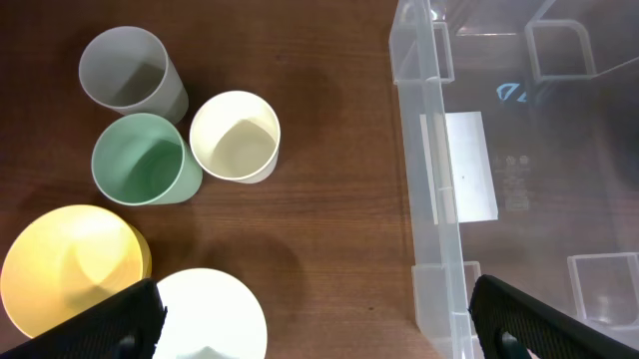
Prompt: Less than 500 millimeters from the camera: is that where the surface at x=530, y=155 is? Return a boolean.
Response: True

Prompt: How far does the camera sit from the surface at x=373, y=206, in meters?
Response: 0.353 meters.

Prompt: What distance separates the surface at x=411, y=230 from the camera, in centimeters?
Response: 35.0 centimeters.

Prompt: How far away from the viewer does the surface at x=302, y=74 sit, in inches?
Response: 14.9 inches.

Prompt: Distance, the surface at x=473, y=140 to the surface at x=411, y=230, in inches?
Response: 5.0 inches.

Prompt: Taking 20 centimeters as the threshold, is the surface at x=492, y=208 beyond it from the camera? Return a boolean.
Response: True

